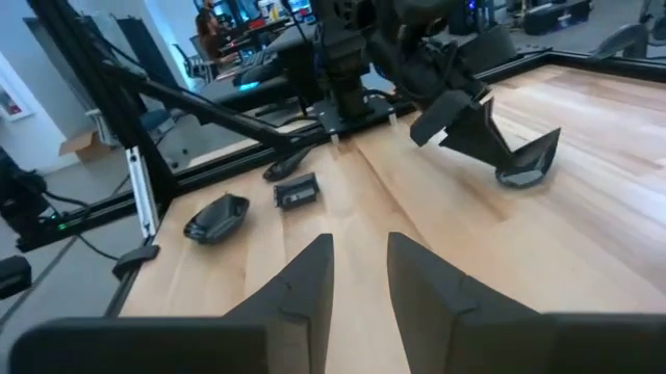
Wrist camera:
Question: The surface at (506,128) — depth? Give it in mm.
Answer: It's roughly 461 millimeters from the lens.

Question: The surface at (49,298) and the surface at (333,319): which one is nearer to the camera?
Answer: Looks like the surface at (333,319).

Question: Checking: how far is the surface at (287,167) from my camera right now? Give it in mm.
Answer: It's about 535 millimeters away.

